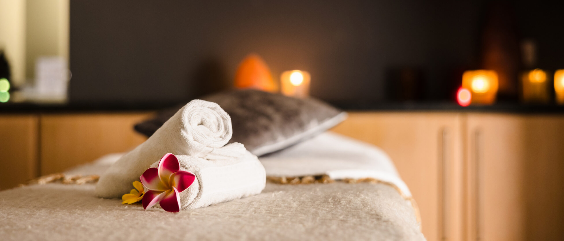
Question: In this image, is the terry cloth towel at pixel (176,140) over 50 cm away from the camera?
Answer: yes

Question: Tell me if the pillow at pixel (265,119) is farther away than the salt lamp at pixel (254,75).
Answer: no

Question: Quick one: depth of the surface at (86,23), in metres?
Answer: That's 1.79 m.

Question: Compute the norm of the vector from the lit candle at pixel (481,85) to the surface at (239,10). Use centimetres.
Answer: roughly 80 cm

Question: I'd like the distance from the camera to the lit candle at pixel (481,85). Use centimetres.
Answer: Looks like 165 cm.

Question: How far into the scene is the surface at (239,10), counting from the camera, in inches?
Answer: Roughly 70 in from the viewpoint.

